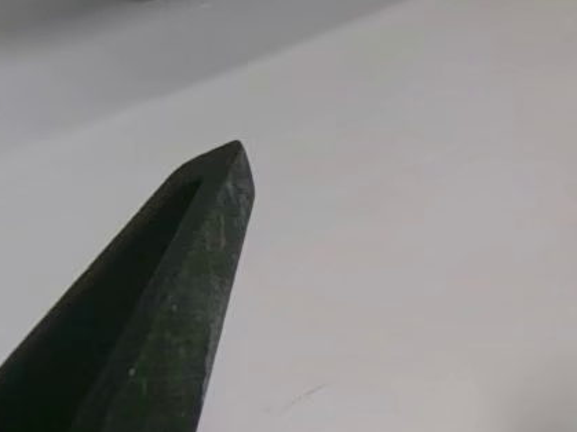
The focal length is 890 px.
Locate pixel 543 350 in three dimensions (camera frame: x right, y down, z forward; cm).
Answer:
(6.8, 3.6, 22.9)

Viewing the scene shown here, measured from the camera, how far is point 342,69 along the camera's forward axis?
30.9cm

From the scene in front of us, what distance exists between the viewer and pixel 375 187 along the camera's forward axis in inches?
10.91

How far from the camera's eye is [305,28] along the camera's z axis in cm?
32.6

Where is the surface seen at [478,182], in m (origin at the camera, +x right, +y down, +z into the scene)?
(0.058, -0.010, 0.265)

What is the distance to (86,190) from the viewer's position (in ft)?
1.039

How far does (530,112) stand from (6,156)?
18.2 cm

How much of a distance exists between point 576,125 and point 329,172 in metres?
0.079

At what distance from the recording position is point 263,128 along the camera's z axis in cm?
30.6

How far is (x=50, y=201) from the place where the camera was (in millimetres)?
319

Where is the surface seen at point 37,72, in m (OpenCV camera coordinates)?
(-0.088, -0.053, 0.358)

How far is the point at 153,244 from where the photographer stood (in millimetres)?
104

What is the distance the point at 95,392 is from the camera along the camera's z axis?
8.4cm

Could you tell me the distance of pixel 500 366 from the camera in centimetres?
23.1

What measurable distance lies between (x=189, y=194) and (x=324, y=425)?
0.141 meters

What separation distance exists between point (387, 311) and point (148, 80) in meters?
0.136

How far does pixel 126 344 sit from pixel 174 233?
19mm

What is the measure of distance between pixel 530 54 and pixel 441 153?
0.048m
